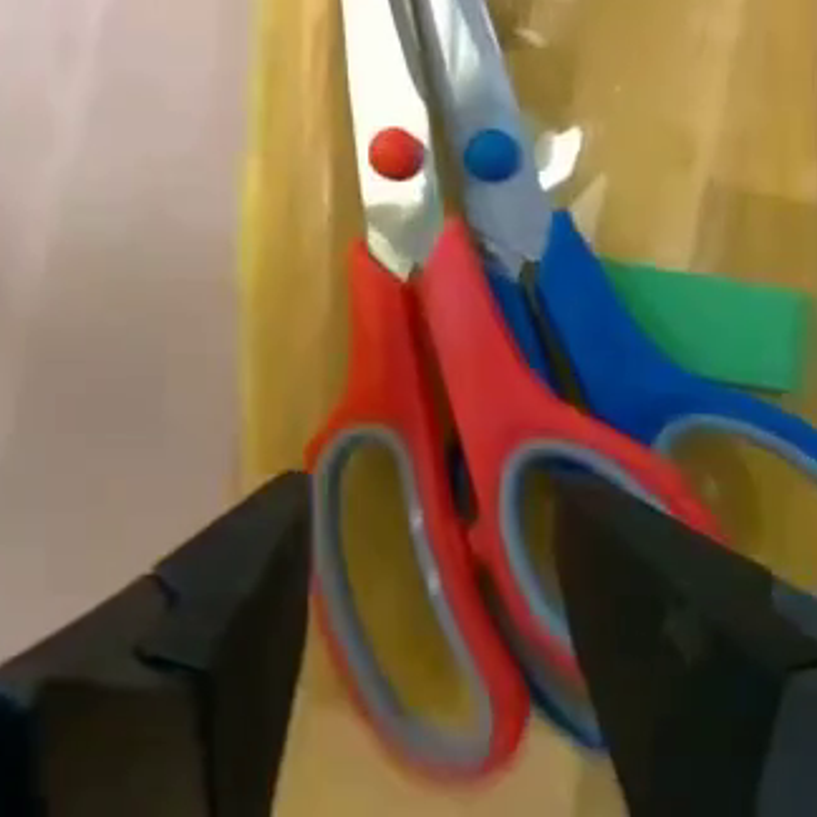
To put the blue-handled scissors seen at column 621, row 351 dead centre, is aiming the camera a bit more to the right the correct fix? Yes
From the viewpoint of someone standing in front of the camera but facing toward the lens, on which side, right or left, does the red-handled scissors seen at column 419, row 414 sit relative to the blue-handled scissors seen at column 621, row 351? Right
